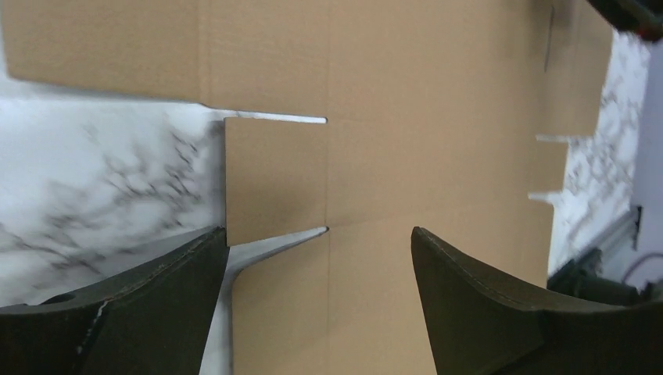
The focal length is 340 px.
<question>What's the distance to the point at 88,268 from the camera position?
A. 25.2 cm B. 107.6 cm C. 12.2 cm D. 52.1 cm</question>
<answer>C</answer>
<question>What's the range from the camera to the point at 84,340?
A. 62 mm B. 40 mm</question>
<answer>A</answer>
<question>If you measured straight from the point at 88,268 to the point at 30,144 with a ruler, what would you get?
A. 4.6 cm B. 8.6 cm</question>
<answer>A</answer>
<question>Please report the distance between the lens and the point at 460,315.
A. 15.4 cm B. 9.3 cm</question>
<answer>B</answer>
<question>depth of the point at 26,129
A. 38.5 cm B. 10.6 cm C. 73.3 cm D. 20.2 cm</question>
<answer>B</answer>
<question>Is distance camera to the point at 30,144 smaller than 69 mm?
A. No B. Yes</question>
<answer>A</answer>
